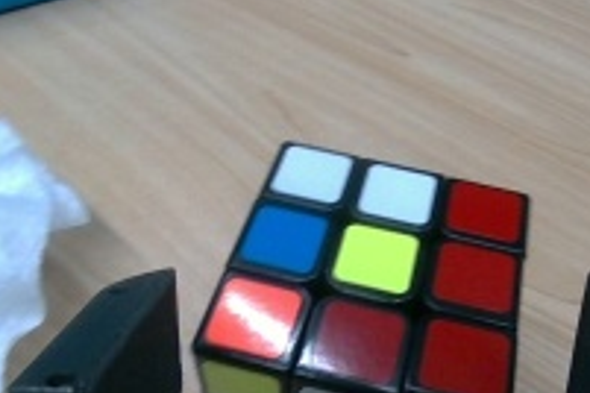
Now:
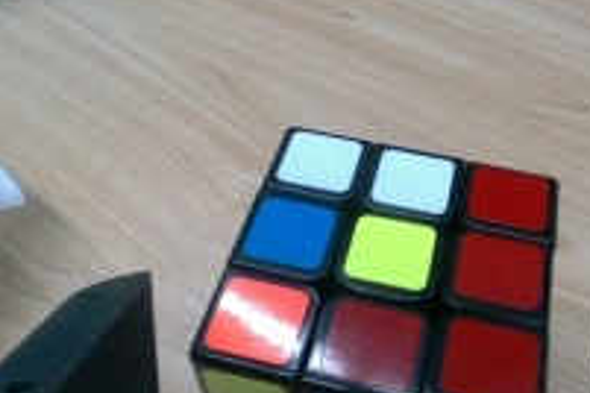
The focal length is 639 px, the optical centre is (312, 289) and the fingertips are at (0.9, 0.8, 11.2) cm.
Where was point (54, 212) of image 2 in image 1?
[114, 231]
